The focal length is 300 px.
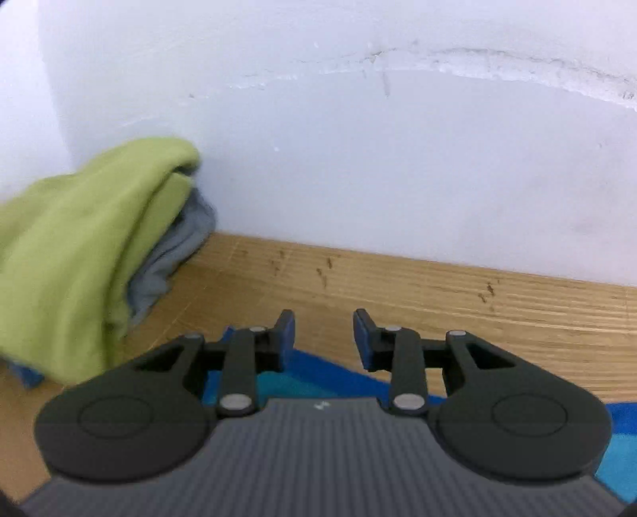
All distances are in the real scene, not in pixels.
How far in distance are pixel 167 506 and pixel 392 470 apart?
3.8 centimetres

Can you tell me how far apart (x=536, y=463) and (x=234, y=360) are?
7.9cm

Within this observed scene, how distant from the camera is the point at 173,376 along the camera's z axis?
65 millimetres

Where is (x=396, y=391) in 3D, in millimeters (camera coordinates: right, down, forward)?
(17, 28, 65)

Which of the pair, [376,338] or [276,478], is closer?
[276,478]

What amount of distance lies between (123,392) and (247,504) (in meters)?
0.042

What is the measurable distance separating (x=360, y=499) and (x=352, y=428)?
0.017m

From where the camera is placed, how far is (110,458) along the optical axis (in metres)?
0.036

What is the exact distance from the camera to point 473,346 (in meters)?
0.085

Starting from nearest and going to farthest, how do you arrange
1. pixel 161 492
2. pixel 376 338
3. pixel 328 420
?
1. pixel 161 492
2. pixel 328 420
3. pixel 376 338

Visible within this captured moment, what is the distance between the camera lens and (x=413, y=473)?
0.040 metres

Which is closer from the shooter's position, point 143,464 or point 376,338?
point 143,464

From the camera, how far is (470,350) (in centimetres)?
8.5

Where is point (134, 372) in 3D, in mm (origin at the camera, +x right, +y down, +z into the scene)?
(-50, 26, 63)

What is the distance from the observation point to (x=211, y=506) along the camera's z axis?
33 millimetres

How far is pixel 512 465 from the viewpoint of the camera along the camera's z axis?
3.7cm

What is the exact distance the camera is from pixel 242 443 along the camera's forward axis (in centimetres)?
4.7

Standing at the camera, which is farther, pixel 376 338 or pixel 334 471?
pixel 376 338

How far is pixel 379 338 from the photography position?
4.15 inches

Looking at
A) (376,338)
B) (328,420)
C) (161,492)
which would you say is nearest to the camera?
(161,492)

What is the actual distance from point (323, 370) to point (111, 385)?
0.149 meters

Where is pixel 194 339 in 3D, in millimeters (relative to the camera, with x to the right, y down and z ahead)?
(-43, 21, 90)

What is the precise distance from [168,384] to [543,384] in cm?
9.4
